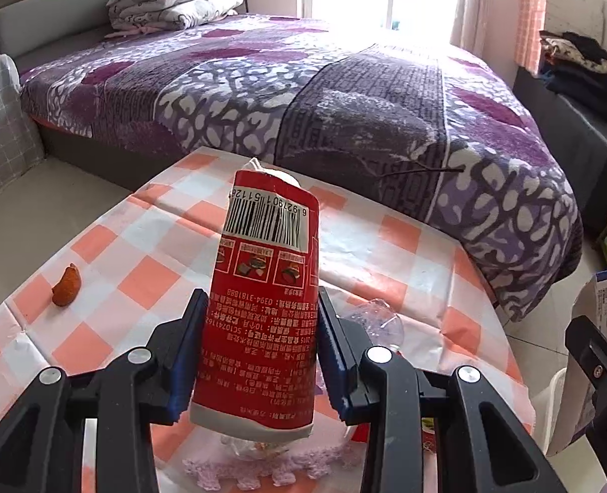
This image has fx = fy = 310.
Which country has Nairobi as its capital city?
Kenya
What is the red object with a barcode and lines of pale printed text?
It is a red printed package.
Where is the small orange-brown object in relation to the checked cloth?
On top of it
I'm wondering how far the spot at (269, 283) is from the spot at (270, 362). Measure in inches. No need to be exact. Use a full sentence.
The spot at (270, 362) and the spot at (269, 283) sit about 1 inch from each other.
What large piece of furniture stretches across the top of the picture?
It is a bed with a patterned cover.
